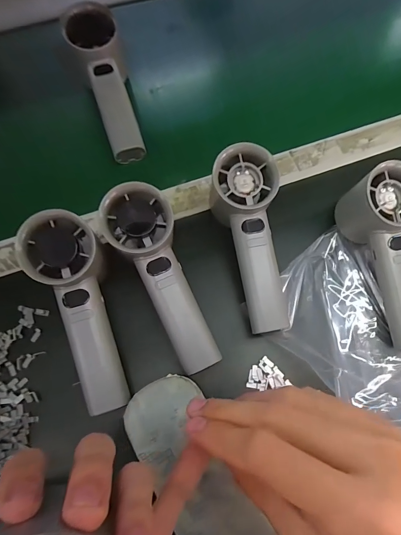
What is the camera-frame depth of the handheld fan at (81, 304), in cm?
24.9
